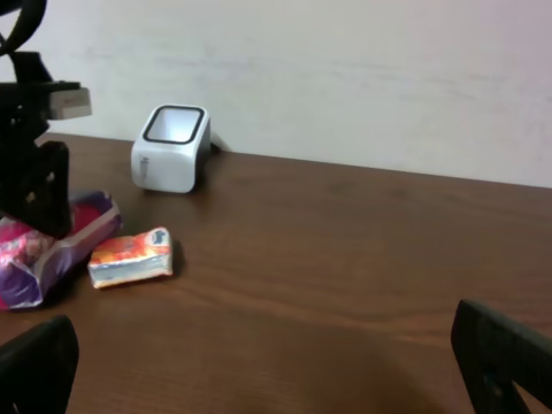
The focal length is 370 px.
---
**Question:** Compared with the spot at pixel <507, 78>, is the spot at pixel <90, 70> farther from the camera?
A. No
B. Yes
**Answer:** B

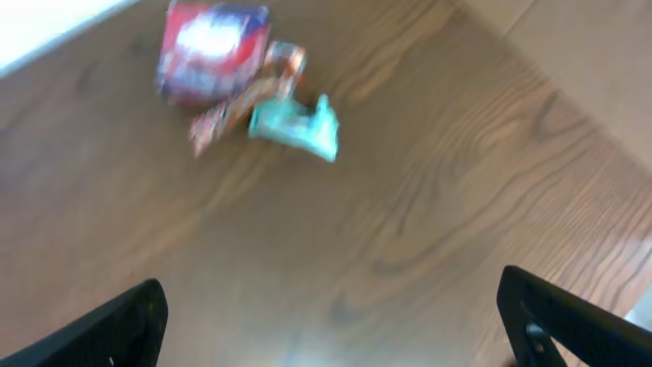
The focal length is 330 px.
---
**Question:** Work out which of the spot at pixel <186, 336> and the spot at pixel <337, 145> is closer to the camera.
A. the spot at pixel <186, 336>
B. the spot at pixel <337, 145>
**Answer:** A

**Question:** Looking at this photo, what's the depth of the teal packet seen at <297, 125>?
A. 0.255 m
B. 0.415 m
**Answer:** B

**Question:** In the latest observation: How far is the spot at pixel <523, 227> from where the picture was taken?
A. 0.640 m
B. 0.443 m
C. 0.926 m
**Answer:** B

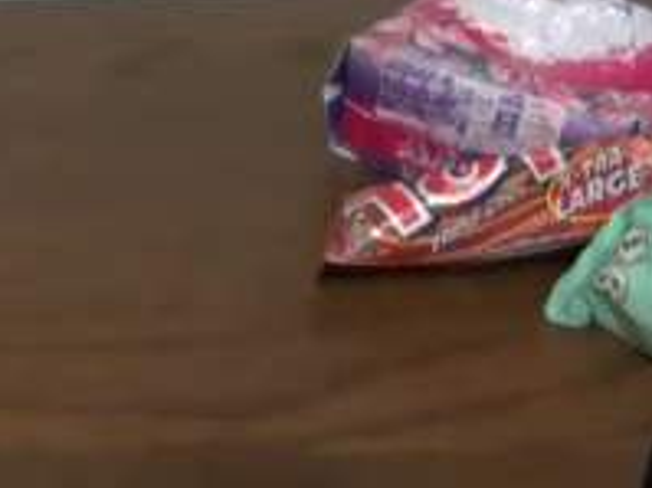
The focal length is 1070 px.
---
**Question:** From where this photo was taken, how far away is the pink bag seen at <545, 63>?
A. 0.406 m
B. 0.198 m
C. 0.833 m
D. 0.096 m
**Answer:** A

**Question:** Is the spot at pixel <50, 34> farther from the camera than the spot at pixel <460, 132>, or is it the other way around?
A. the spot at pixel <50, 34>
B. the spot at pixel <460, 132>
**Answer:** A

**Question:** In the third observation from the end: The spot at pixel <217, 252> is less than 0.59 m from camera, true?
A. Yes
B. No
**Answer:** A

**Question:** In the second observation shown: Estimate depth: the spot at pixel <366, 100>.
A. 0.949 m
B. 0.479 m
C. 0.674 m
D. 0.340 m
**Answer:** B

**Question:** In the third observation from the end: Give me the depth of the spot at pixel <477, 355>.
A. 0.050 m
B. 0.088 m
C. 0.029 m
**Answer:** B

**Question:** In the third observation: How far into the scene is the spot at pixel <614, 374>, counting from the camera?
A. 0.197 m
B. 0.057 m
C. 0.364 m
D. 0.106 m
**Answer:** C

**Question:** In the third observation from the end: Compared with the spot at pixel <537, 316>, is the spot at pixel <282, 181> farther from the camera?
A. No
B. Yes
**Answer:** B

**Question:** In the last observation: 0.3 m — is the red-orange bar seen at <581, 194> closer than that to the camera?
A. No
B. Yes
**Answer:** A

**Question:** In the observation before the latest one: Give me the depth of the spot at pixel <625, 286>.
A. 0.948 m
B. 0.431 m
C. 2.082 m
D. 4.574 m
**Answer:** B

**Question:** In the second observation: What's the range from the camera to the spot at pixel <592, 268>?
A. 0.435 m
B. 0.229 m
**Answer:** A

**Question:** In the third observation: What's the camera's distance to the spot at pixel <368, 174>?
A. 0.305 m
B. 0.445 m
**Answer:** B

